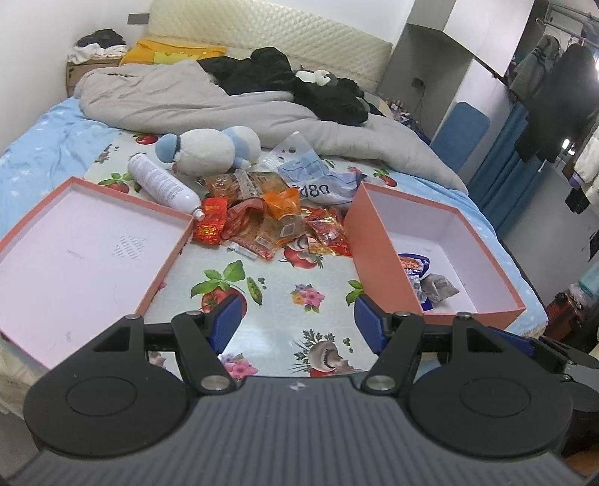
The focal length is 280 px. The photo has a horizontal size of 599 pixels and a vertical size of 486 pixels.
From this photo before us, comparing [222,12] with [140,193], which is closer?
[140,193]

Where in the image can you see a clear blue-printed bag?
(311,180)

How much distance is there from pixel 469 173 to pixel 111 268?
2793 mm

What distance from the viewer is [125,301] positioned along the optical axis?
0.346 meters

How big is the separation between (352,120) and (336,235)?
63.8 cm

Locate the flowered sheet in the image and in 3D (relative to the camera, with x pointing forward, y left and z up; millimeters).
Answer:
(277, 295), at (448, 34, -98)

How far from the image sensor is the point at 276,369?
35.0 cm

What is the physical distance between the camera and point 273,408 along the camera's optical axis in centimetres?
5.2

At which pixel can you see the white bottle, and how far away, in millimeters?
(161, 183), 490 millimeters

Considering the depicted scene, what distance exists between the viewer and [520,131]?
5.847 ft

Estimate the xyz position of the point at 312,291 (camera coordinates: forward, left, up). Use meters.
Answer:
(0.477, -0.024, -0.096)

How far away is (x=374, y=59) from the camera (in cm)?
183.5

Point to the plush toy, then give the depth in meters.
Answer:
(210, 150), 0.549 meters

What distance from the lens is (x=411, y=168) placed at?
1004mm

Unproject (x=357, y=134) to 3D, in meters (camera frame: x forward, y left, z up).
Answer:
(0.945, -0.210, 0.362)

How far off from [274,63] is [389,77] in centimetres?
132.9

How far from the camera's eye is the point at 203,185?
604 millimetres

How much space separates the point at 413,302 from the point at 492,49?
7.370 feet

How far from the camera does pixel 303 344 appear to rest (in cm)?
39.4

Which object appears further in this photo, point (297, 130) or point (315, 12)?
point (315, 12)

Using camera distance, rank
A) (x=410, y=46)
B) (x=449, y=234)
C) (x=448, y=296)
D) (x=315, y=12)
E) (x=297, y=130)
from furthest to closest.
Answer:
(x=410, y=46), (x=315, y=12), (x=297, y=130), (x=449, y=234), (x=448, y=296)

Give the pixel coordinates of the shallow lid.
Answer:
(75, 254)
